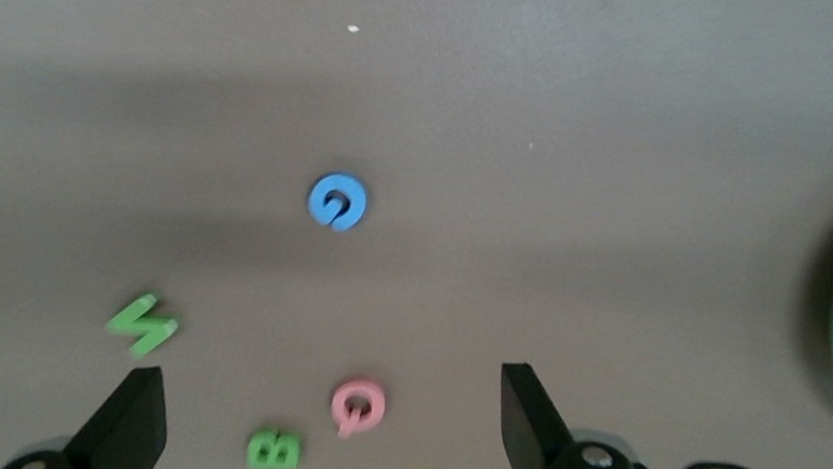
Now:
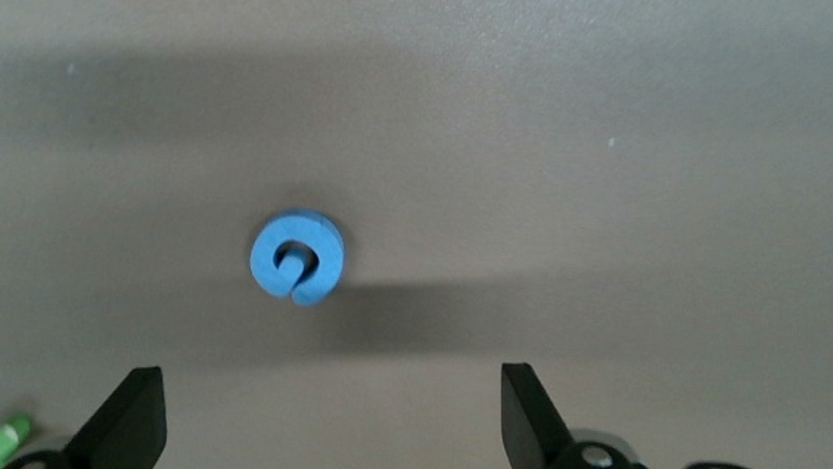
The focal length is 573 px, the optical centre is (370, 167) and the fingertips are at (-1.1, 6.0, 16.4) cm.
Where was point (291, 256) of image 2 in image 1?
[334, 200]
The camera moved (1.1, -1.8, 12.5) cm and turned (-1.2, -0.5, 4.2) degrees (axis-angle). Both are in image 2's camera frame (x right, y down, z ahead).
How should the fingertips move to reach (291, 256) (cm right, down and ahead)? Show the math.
Same point in image 1: (334, 200)
Lens distortion: small
With the camera's turn undone = (334, 200) rotated by (1.2, 0.5, -4.2) degrees = (341, 190)
Disparity in y = 190 - 256 = -66 px
Pixels from centre = 190 - 167 = 23 px
Depth = (focal length · move down - pixels from centre · move ahead) / disparity = (573 · (-1.8) - 23 · 12.5) / (-66) = (-1031.4 - 287.5) / (-66) = -1318.9 / (-66) = 20.0 cm
Right of the camera = (x - centre x) · depth / focal length = (291 - 370) · 20.0 / 573 = -2.8 cm
Down from the camera = (y - centre y) · depth / focal length = (256 - 167) · 20.0 / 573 = 3.1 cm
From the fingertips = (right, down, depth) - fingertips = (-2.8, 3.1, 20.0) - (-1.1, 6.0, 16.4) = (-1.7, -2.9, 3.6) cm
Between the fingers? no
